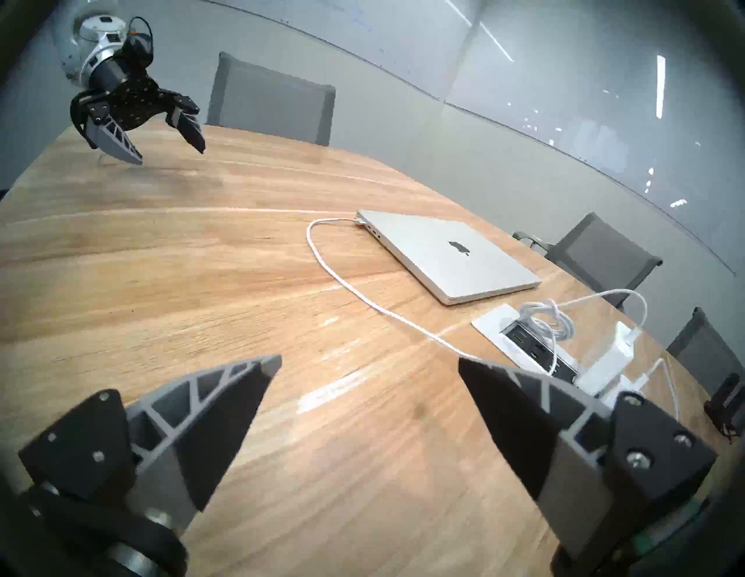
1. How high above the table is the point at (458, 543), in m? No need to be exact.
0.00 m
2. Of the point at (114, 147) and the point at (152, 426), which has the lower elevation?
the point at (114, 147)
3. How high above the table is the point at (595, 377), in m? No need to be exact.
0.03 m
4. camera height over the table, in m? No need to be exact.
0.16 m
